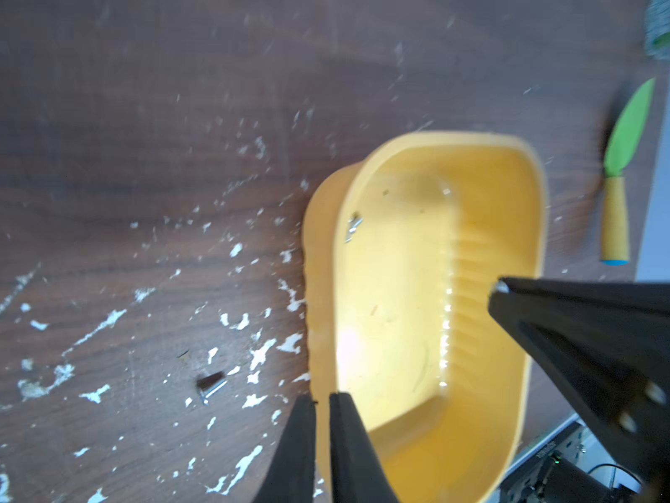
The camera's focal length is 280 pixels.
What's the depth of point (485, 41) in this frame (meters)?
0.235 meters
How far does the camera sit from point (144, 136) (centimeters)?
13.0 centimeters
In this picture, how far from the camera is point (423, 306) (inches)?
9.7 inches
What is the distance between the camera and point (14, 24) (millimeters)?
102 millimeters
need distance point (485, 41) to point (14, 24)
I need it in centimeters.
29.2 centimeters
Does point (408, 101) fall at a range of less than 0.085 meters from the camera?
No
